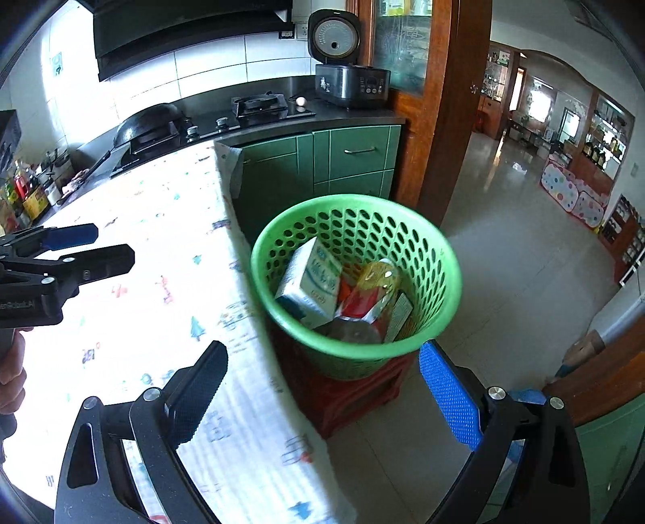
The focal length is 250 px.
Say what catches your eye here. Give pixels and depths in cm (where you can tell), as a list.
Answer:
- gas hob (258,106): 77.5 cm
- red stool (355,399)

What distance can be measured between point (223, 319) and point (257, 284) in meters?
0.059

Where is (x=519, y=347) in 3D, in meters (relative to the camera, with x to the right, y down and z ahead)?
(1.058, 0.392, 0.976)

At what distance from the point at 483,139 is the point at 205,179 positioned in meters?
4.815

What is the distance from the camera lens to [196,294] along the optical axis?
0.247m

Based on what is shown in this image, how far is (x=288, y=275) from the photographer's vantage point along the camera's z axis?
30.8cm

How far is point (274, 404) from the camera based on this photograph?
179 mm

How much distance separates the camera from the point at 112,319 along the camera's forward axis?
219mm

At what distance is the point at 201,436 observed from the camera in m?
0.155

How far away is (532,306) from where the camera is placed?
113.2 centimetres

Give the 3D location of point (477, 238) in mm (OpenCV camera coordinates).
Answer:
(1115, -254, 1508)

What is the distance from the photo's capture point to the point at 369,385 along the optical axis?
1.605 feet

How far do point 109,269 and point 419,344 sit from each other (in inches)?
10.40

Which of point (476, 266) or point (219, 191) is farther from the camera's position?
point (476, 266)

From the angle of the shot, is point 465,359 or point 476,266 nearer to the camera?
point 465,359

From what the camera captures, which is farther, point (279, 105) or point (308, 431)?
point (279, 105)

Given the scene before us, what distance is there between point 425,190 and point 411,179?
8.1 cm

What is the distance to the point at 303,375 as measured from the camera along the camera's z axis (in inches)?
18.18
